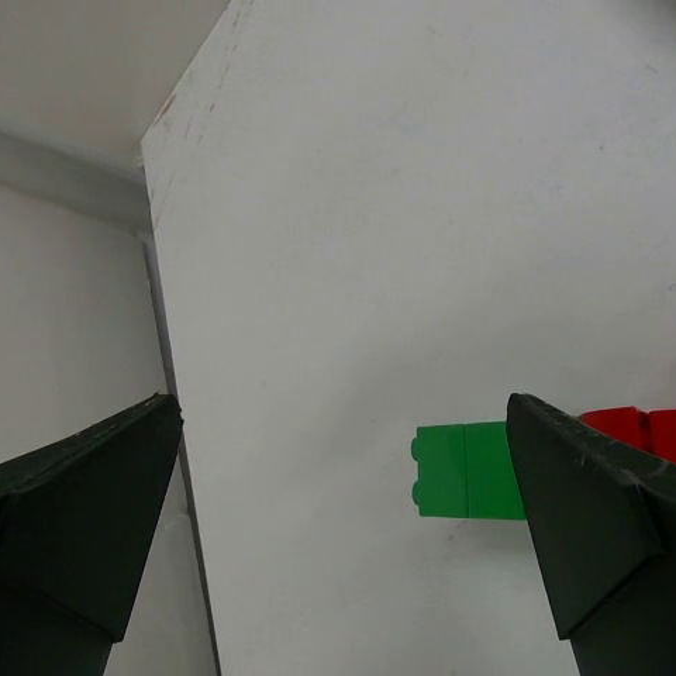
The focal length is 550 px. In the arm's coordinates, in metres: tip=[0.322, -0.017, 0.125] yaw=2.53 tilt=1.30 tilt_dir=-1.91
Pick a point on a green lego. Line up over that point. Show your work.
Green lego: pixel (466, 479)
Where the gripper would land: (462, 428)
Gap right in the image ≈ 0.000 m
Gap up in the image ≈ -0.017 m
Image right, in the arm's axes = (cos(yaw), sin(yaw)) = (cos(2.53), sin(2.53)) = (-0.819, 0.574)
Image up, in the arm's axes = (-sin(yaw), cos(yaw)) = (-0.574, -0.819)
Move = gap right × image right + gap up × image up = 0.000 × (-0.819, 0.574) + (-0.017) × (-0.574, -0.819) = (0.010, 0.014) m
New position = tip + move = (0.322, -0.017) + (0.010, 0.014) = (0.332, -0.003) m
Distance to move = √(0.010² + 0.014²) = 0.017 m
Already lined up (within 0.02 m)? 0.017 < 0.02, so yes
